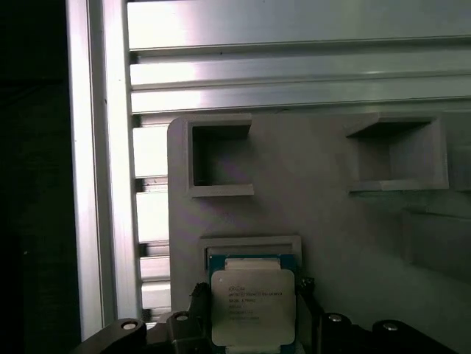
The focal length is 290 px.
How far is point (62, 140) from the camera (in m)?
1.009
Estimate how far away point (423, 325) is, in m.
0.177
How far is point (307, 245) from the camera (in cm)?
17.6
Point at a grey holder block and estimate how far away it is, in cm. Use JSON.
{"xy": [401, 149], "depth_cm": 16.6}
